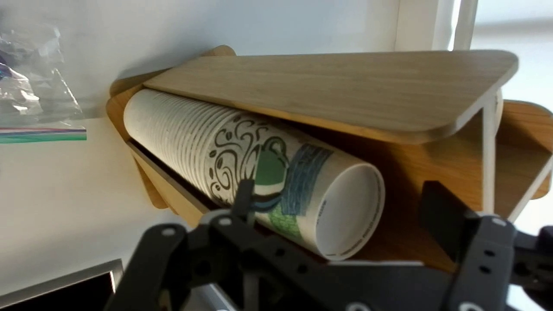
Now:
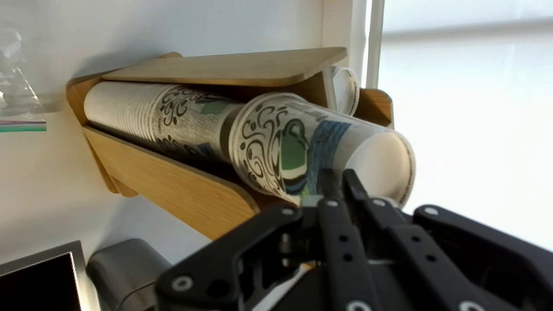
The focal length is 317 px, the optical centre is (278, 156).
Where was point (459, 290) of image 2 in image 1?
on the gripper
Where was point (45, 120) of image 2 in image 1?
[85, 127]
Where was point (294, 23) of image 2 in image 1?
[366, 13]
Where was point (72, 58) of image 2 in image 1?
[117, 56]
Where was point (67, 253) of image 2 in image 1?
[107, 272]
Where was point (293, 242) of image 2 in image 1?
on the gripper
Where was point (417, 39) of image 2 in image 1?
[524, 30]
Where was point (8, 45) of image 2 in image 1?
[46, 42]
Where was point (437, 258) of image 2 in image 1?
on the gripper
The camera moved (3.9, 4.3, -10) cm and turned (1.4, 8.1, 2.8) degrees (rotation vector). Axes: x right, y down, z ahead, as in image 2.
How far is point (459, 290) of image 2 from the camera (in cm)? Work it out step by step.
In image 1: it moves with the camera, so can't triangulate
Estimated depth: about 7.4 cm
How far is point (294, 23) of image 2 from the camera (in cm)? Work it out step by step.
In image 1: (366, 13)
Lens distortion: small
Corrected for the turn = (366, 13) rotated by (-1.4, -8.1, -2.8) degrees = (312, 23)
Shift in x = 312 - 294 = 18 px
Pixels from centre = 312 - 278 = 34 px
Depth = (focal length * move right - pixels from centre * move ahead) / shift = (317 * 3.9 - 34 * (-10)) / 18 = (1236.3 - (-340)) / 18 = 1576.3 / 18 = 87.6 cm
